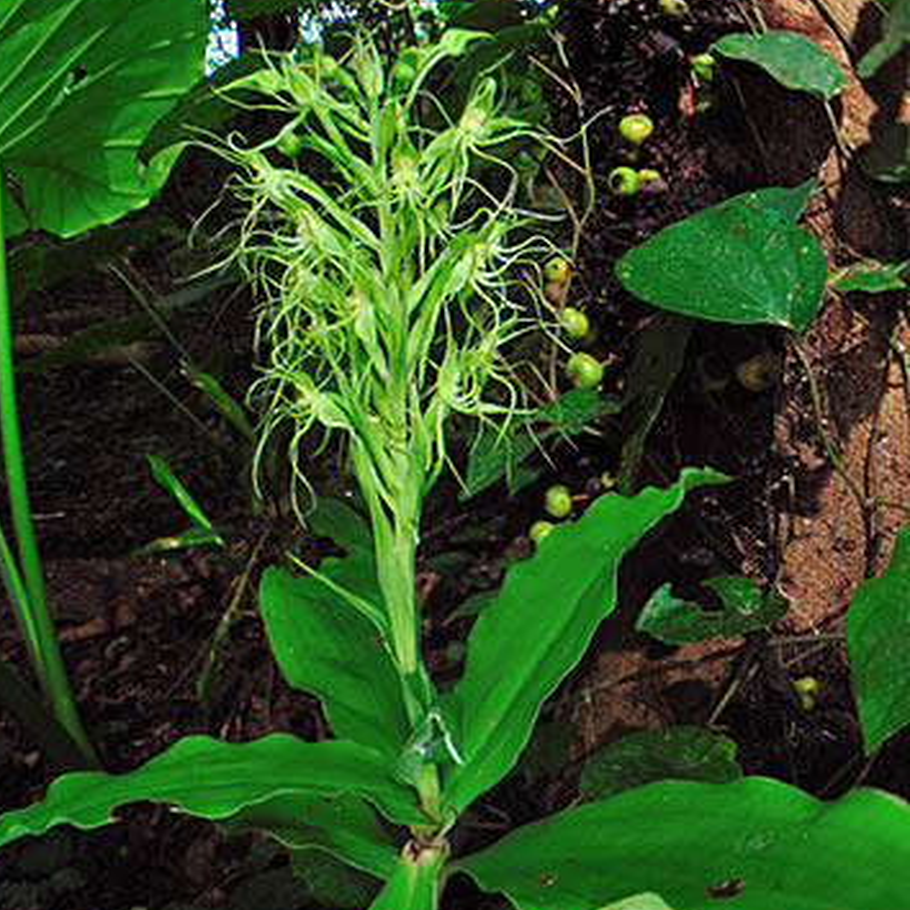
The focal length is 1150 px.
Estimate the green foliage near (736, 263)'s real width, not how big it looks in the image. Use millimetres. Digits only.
61
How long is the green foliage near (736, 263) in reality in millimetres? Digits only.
101
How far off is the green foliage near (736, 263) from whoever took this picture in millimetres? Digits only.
563
